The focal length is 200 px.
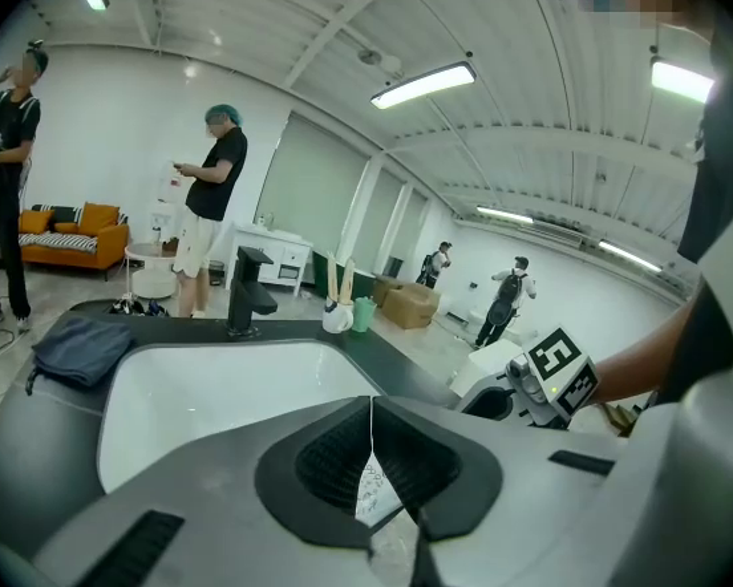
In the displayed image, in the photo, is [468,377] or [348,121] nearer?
[468,377]

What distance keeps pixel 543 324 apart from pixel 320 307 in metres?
4.345

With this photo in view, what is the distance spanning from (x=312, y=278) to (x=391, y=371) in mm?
2956

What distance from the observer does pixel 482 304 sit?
14.404 ft

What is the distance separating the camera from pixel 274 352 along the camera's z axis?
16.06 inches

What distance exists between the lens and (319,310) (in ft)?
8.557

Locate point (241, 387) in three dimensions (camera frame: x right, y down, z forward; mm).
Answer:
(-260, 193, 352)

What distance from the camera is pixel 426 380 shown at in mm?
458

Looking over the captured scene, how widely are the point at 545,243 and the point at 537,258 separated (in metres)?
0.367

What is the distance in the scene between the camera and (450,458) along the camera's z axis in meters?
0.053

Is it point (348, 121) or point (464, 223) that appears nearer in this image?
point (348, 121)

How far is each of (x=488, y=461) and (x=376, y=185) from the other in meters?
4.082

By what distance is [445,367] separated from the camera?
240.3cm

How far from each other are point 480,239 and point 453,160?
235.0 cm

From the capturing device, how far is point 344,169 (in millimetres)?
3074

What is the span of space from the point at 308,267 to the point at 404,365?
289.4 cm

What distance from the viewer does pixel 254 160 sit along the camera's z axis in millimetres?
2195

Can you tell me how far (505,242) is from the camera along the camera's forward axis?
408.2 centimetres

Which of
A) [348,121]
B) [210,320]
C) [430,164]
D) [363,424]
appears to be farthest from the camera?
[430,164]

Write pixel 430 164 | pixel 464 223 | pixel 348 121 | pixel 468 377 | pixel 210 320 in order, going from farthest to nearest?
pixel 464 223 → pixel 430 164 → pixel 348 121 → pixel 468 377 → pixel 210 320

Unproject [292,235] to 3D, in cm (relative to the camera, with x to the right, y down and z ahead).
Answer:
(-107.4, -85.0, 278.0)

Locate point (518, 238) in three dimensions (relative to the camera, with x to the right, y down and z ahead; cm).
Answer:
(344.0, -127.2, 384.3)

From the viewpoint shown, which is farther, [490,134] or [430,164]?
[430,164]
